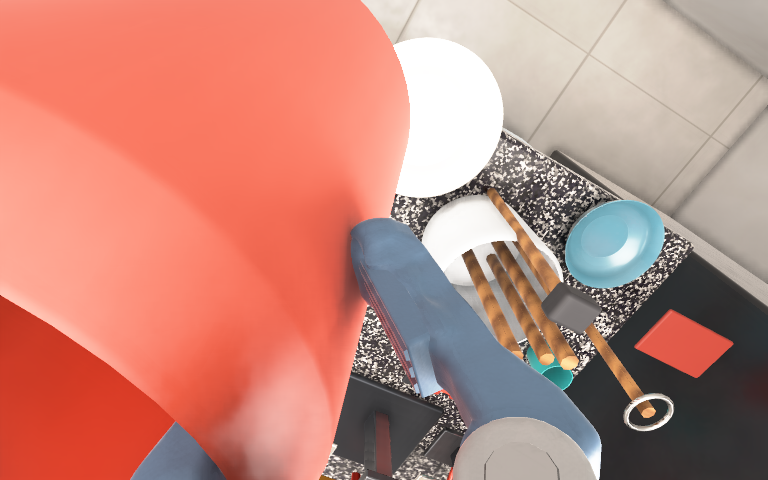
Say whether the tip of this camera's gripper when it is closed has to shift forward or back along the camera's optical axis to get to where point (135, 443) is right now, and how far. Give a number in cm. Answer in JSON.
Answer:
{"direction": "forward", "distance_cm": 3.9}

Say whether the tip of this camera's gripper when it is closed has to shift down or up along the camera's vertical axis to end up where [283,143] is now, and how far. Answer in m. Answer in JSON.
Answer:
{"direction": "up", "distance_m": 0.025}

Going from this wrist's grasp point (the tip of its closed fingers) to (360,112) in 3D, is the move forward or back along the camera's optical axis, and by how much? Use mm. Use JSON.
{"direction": "forward", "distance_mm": 19}

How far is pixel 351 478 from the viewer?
1.101m

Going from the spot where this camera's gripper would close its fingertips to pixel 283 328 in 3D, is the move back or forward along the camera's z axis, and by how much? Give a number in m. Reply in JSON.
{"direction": "back", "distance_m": 0.045}

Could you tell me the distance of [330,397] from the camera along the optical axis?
9.2 cm

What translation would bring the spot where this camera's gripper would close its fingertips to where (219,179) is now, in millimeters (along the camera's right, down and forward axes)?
(-18, -15, -46)

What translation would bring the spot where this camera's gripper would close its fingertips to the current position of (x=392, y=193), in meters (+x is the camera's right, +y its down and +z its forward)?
(0.012, -0.022, 0.048)

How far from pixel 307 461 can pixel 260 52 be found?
89mm

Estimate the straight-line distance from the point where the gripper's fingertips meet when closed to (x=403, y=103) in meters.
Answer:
0.102

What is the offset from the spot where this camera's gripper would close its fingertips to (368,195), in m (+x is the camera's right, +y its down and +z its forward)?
(0.005, -0.017, 0.008)

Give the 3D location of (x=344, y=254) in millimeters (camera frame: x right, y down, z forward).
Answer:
(-9, 3, 106)

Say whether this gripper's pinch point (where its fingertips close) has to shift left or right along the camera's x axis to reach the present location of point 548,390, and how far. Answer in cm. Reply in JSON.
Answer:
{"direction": "right", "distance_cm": 3.4}

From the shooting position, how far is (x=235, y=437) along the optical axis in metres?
0.071

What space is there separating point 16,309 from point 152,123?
0.140 metres

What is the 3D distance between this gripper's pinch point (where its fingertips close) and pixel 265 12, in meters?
0.071

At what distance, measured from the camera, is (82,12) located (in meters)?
0.087

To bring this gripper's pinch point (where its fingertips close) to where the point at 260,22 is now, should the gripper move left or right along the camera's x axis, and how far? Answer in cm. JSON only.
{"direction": "left", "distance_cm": 2.3}

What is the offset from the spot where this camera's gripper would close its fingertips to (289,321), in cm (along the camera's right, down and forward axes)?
(-0.7, 0.8, -4.3)

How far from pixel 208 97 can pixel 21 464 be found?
138mm
